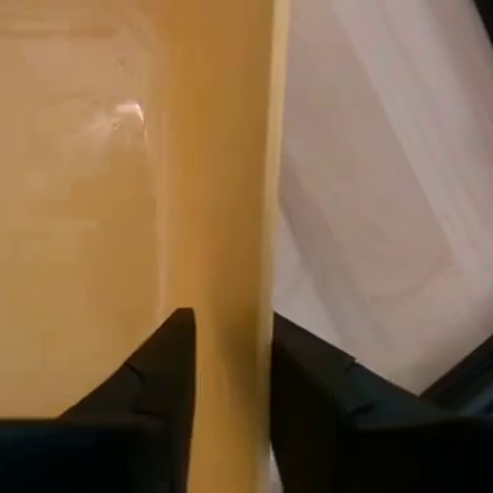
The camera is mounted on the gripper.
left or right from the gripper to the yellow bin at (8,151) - left
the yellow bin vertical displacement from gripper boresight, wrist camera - up 1.3 inches
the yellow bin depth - 6.1 inches
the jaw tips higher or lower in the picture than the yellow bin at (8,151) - lower
